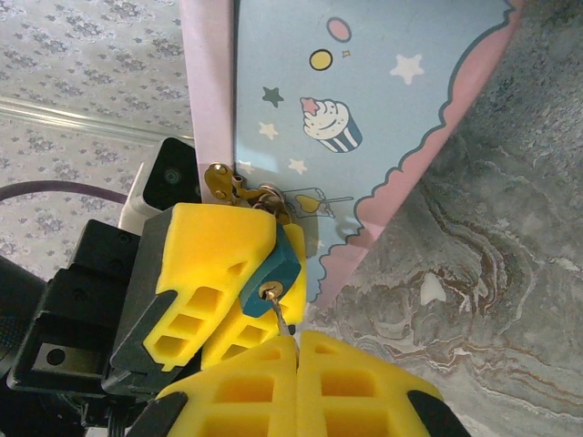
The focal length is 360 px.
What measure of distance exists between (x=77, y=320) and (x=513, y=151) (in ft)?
0.64

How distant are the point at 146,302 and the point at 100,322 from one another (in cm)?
5.1

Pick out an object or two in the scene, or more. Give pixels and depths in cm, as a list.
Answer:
- brass hasp (223,180): 10.9 cm

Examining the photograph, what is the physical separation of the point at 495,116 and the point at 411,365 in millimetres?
141

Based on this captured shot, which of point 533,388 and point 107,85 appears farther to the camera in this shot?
point 107,85

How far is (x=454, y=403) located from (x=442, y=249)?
7.6 cm

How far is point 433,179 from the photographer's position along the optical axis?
211mm

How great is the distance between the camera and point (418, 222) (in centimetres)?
21.8

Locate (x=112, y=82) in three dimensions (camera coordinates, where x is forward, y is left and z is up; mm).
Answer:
(670, 344, 258)

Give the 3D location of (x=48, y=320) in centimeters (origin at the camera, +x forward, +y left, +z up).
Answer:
(12.9, 9.0, -3.8)

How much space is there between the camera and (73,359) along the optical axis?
0.13 meters

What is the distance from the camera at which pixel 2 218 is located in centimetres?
66.9

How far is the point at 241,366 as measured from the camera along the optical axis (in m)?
0.07

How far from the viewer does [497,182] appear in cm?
16.3

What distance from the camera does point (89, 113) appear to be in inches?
29.85

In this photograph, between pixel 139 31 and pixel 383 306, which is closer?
pixel 383 306

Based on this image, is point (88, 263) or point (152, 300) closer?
point (152, 300)

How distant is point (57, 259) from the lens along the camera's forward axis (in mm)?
672
